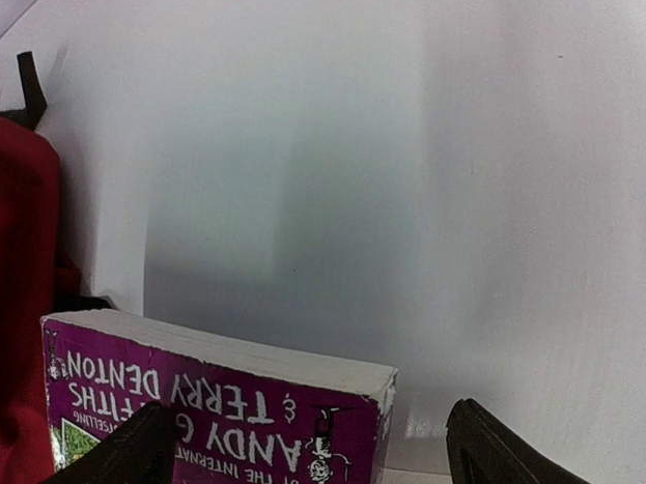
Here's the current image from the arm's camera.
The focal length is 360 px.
Prompt: From the viewpoint of this shot, is the surface at x=495, y=137 under 26 centimetres away? Answer yes or no.
Response: Yes.

Prompt: Work out how far the surface at x=119, y=252 is from the surface at x=555, y=170. Measure in centimeters. No need to be exact. Write numbers in words.
Response: Twenty-one centimetres.

Prompt: Find the depth of the surface at x=40, y=209. Measure in centimeters. No need to be exact. Write numbers in words.
Response: Sixteen centimetres.

